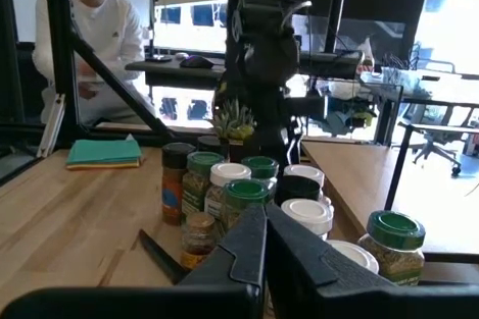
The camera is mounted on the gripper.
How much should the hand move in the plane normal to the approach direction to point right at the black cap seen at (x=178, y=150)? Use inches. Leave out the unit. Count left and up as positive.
3.2, -3.1
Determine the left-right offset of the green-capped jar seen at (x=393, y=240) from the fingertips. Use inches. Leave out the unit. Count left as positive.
-4.7
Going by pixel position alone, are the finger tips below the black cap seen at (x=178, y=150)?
yes
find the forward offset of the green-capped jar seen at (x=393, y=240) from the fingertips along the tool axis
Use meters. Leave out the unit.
0.133
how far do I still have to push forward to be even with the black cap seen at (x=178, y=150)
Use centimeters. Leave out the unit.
30.0
